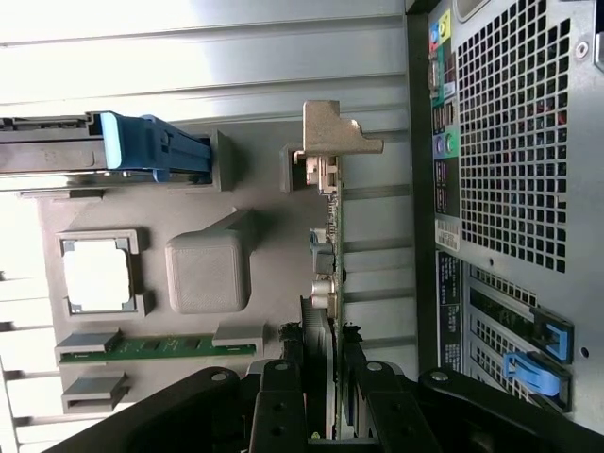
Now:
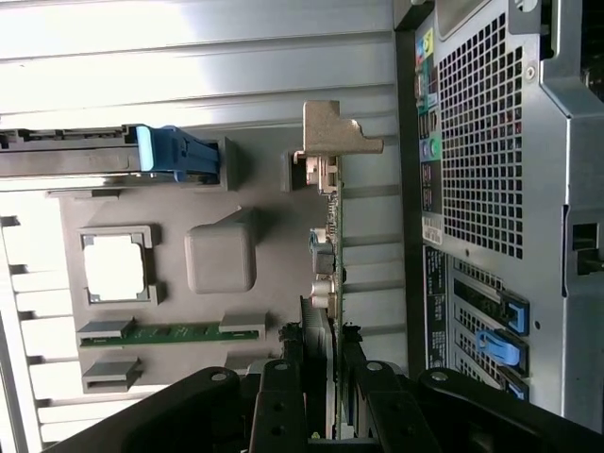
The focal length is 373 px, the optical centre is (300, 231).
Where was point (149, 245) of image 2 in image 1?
[135, 251]
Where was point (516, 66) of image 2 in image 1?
[561, 43]
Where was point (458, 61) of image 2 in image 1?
[482, 44]
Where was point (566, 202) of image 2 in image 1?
out of view
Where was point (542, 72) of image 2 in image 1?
[597, 47]
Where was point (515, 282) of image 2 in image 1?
[554, 299]
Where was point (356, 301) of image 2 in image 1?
[361, 311]
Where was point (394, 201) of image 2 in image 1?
[404, 202]
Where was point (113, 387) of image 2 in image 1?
[97, 406]
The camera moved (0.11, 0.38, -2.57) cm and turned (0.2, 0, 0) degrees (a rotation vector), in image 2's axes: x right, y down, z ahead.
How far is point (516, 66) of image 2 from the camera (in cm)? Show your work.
Same point in image 1: (561, 43)
Lens distortion: small
Without the rotation = (561, 43) rotated by (-0.2, 0, 0) degrees = (561, 45)
Parallax in x = 561 - 516 = 45 px
Pixels from centre = 561 - 300 = 261 px
Depth = (focal length * move right - pixels from centre * move ahead) / parallax = (373 * 0.11 - 261 * (-2.57)) / 45 = (41.03 - (-670.77)) / 45 = 711.8 / 45 = 15.8 cm
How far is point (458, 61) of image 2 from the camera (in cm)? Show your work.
Same point in image 1: (482, 44)
Lens distortion: small
Without the rotation = (482, 44) rotated by (-0.2, 0, 0) degrees = (482, 46)
Parallax in x = 482 - 458 = 24 px
Pixels from centre = 482 - 300 = 182 px
Depth = (focal length * move right - pixels from centre * move ahead) / parallax = (373 * 0.11 - 182 * (-2.57)) / 24 = (41.03 - (-467.74)) / 24 = 508.77 / 24 = 21.2 cm
